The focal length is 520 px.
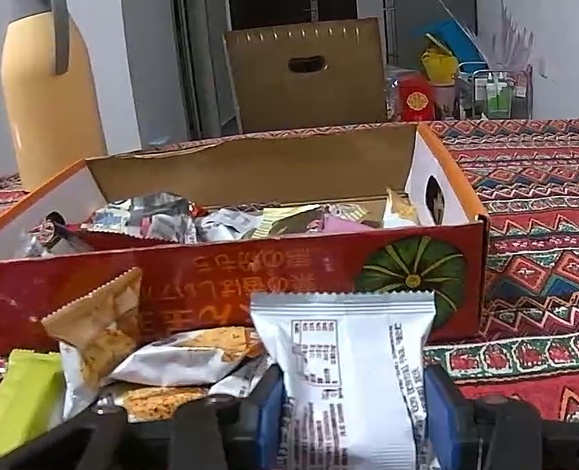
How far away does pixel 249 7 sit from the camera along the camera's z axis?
470.0 cm

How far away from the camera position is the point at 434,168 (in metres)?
0.38

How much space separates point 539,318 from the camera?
27.8 cm

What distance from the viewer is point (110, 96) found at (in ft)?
9.42

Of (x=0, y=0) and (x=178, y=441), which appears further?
(x=0, y=0)

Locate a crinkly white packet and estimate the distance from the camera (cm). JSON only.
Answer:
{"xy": [350, 391], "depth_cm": 13.3}

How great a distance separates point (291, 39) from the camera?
1.27m

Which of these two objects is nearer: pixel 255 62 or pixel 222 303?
pixel 222 303

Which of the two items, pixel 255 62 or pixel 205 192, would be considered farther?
pixel 255 62

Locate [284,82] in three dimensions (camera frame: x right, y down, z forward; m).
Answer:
(-0.019, -0.383, 1.270)

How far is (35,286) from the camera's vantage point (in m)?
0.28

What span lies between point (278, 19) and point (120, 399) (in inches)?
196.45

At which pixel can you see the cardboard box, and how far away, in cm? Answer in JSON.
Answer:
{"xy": [215, 288], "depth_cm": 26.8}

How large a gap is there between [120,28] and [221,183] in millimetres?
2651

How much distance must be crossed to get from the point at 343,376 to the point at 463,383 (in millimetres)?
127

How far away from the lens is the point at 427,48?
291.6 cm

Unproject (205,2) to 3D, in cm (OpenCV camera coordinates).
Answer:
(-74.9, -193.9, 399.8)

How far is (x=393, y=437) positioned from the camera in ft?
0.40

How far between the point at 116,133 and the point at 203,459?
313.0 cm
